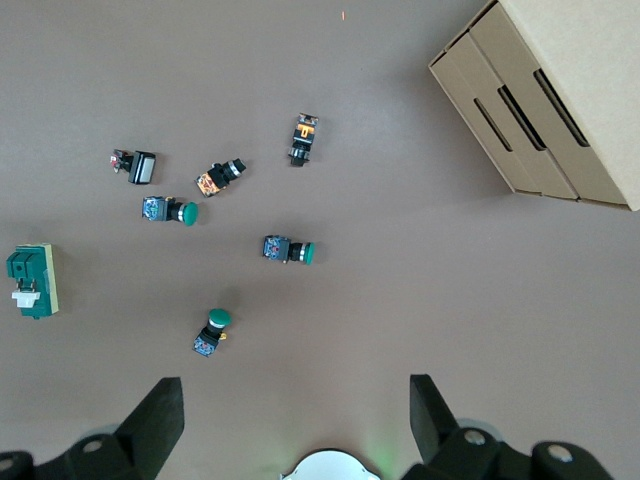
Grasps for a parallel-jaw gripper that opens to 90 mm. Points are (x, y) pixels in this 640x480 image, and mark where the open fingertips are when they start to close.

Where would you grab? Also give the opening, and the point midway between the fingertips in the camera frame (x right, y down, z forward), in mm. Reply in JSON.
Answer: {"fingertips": [[136, 187], [143, 145]], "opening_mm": 68, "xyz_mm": [-290, -119, 610]}

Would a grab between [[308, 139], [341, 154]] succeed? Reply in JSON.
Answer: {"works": false, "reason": "finger_hits_object"}

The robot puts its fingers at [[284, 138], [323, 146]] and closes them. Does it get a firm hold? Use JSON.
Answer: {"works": true}

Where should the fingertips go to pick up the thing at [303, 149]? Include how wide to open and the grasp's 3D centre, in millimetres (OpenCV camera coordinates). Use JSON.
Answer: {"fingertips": [[287, 137], [318, 146]], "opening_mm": 49, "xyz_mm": [-29, -154, 598]}

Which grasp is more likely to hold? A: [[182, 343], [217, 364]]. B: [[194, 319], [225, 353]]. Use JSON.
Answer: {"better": "B", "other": "misses"}

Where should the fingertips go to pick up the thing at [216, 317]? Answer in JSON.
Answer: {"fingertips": [[193, 320], [238, 340]]}

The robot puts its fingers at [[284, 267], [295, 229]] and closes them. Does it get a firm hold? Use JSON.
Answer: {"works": true}

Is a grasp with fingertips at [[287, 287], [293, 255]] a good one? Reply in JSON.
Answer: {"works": false, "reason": "finger_hits_object"}

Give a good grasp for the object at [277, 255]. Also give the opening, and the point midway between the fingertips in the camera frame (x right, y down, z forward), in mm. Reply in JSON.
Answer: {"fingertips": [[286, 265], [292, 231]], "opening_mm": 57, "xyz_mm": [-54, 11, 633]}

